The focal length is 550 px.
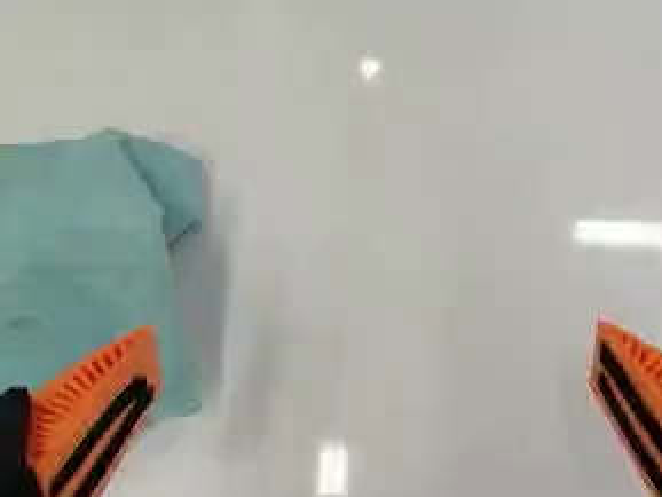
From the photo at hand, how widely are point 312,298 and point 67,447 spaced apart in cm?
17.1

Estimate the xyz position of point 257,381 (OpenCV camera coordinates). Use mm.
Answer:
(-36, 67, 283)

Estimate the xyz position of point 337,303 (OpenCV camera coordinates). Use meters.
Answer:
(0.004, 0.029, 0.295)

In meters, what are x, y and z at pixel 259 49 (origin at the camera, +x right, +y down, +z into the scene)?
(-0.048, -0.136, 0.370)

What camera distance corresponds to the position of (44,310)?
0.246 meters

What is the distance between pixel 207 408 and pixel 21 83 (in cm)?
26.0

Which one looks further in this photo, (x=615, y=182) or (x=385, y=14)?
(x=385, y=14)

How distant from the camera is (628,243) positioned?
0.951 feet

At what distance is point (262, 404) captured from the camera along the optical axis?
278 mm

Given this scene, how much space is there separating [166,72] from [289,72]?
8.4 centimetres

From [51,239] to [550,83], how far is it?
295mm

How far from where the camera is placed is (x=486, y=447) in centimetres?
25.9

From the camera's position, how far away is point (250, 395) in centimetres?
28.0

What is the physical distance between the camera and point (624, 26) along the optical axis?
34.8 centimetres

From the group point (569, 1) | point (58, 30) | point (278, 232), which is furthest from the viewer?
point (58, 30)

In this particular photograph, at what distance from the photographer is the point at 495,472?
0.255 meters

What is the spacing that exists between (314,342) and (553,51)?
24.3cm

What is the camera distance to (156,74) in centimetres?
37.0

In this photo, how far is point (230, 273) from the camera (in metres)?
0.308

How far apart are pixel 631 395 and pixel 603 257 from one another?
0.515 ft

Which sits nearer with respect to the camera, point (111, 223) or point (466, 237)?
point (111, 223)

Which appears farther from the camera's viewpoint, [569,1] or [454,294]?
[569,1]

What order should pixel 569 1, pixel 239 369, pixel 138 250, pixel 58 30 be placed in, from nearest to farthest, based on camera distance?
pixel 138 250 < pixel 239 369 < pixel 569 1 < pixel 58 30
